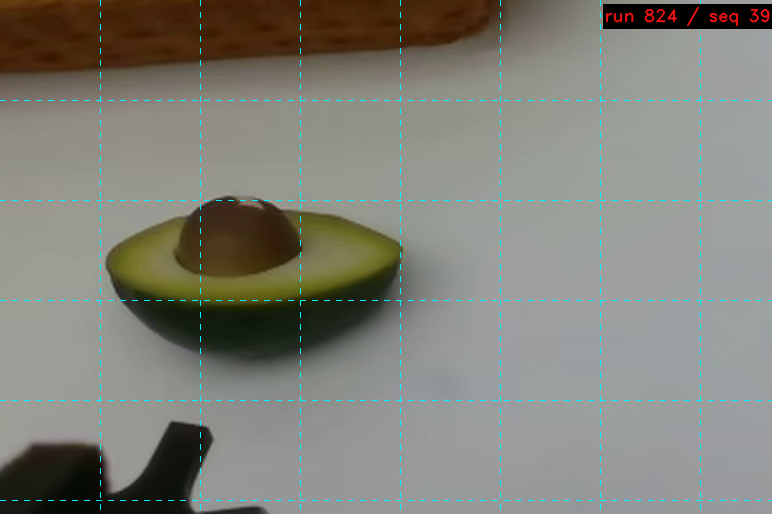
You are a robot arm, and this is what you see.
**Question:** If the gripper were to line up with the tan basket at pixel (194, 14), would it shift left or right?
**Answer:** From what I can see, left.

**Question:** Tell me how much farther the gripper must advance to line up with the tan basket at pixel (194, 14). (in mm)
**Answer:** Close to 401 millimetres.

